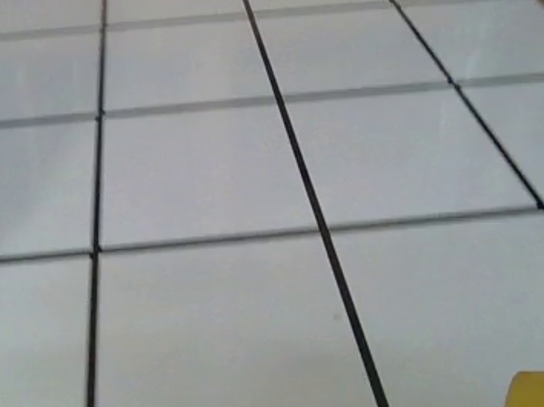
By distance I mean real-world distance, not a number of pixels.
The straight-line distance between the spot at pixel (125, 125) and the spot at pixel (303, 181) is 4.0 inches.
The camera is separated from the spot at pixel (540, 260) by 10.5 inches.
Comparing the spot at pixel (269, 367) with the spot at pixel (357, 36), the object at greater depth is the spot at pixel (357, 36).
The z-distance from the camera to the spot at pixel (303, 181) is 11.6 inches.
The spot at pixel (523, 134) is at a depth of 12.9 inches.
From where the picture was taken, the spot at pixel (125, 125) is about 12.6 inches away.
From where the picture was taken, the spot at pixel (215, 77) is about 14.0 inches away.
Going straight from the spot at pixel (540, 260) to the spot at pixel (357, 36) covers 7.5 inches.
